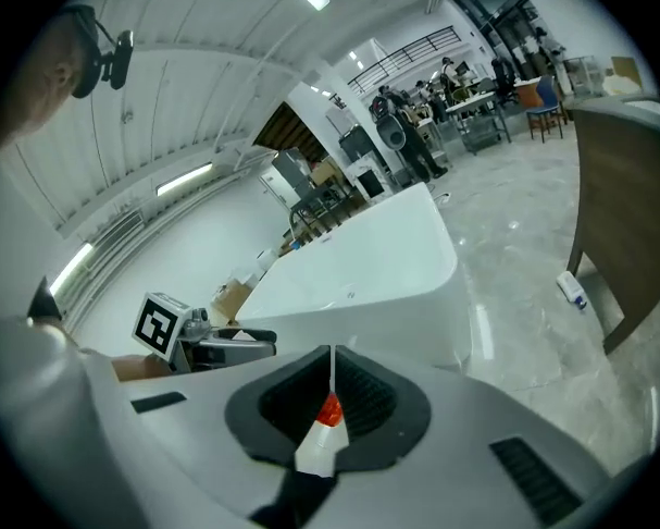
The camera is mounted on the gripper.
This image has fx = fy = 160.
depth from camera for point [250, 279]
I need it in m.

3.211 m

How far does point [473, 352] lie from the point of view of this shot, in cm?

52.7 cm

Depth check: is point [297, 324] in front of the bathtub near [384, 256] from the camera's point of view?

yes

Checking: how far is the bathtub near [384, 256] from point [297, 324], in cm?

66.7 cm

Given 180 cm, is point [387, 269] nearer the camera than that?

yes

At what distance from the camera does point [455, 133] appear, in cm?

186.6 cm

